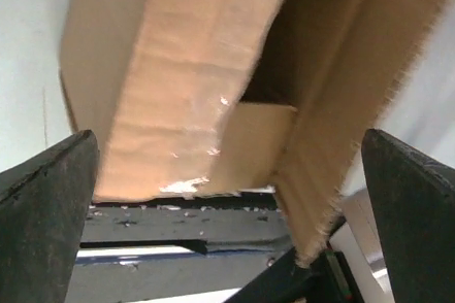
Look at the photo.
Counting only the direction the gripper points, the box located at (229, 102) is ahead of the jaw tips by 3.1 cm.
